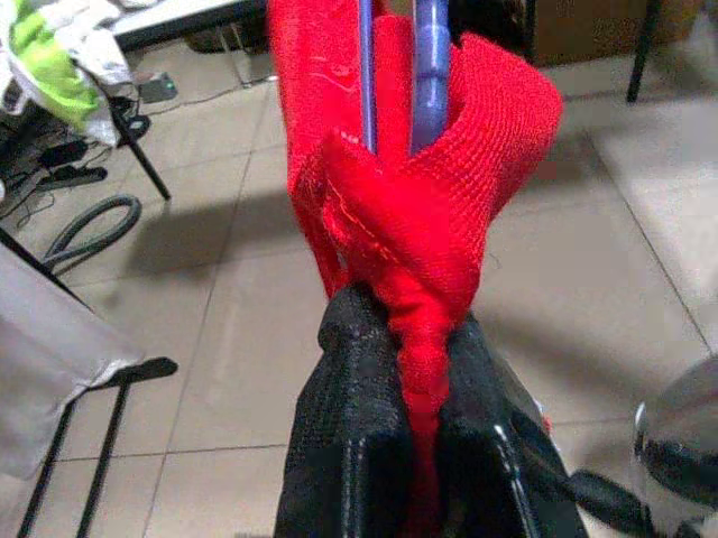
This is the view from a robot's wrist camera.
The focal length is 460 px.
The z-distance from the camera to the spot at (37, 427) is 101 centimetres.
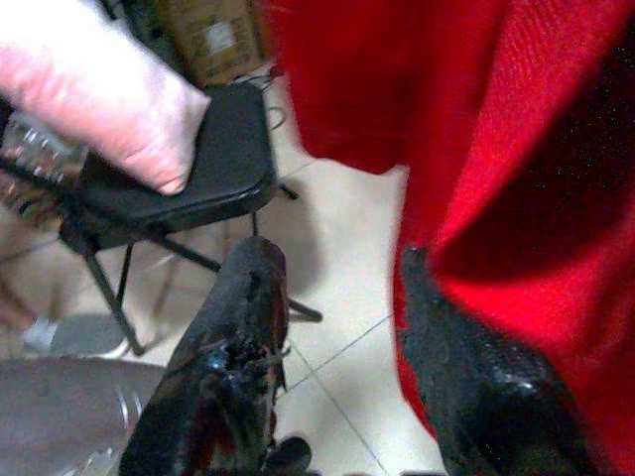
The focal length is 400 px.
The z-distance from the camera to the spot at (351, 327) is 90 centimetres.
